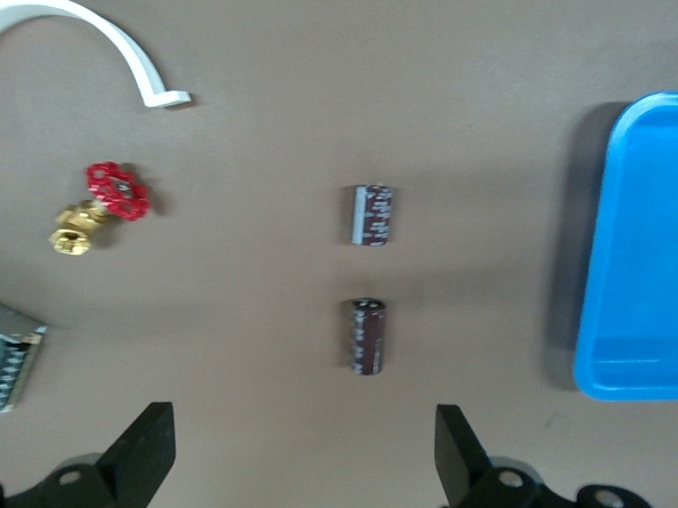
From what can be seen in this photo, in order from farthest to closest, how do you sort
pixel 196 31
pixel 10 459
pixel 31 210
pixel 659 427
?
pixel 659 427 → pixel 10 459 → pixel 31 210 → pixel 196 31

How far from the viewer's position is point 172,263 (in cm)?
37.9

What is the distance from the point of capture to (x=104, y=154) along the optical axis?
1.162 ft

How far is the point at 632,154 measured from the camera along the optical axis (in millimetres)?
378

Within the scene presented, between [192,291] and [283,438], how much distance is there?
17.0 centimetres

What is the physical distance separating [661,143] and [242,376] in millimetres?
420

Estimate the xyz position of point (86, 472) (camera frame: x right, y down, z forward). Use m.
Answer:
(-0.062, 0.053, 0.105)

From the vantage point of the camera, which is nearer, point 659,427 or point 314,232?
point 314,232

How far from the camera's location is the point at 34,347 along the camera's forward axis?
0.385 m

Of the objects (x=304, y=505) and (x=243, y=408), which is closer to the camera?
(x=243, y=408)

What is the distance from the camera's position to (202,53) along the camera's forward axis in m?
0.341

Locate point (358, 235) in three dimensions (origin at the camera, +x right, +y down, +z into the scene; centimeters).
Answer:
(1.6, -1.4, 35.5)

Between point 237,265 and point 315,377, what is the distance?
12.8 cm

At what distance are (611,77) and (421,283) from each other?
229 mm

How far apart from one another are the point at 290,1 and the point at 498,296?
30.1cm

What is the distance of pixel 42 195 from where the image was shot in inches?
14.12

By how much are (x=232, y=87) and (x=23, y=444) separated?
0.387 metres

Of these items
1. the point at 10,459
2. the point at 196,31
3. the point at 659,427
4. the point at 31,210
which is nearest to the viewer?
the point at 196,31

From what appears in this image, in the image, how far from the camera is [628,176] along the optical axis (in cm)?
38.2

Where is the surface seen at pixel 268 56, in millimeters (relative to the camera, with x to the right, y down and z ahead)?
(-55, -154, 344)

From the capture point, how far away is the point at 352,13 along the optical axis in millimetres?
341

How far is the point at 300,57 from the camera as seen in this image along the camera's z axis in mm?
346

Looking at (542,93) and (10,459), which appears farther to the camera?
(10,459)
